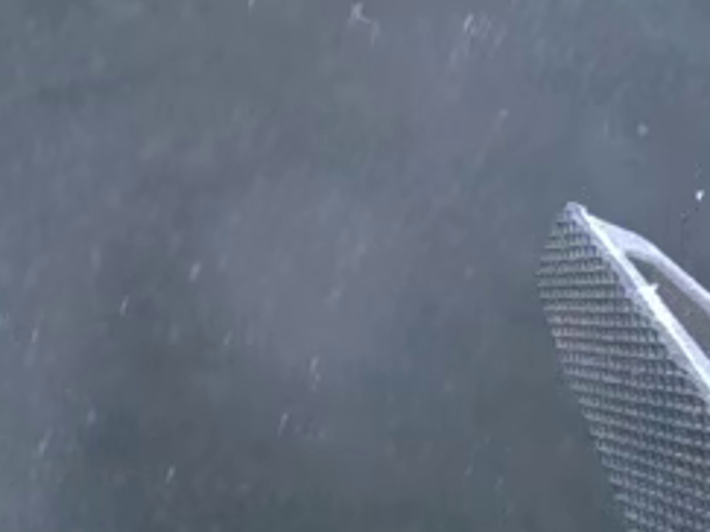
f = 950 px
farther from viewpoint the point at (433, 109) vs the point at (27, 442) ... point at (433, 109)
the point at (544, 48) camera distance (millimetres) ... 275
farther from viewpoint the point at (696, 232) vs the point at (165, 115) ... point at (696, 232)
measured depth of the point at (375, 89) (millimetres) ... 251
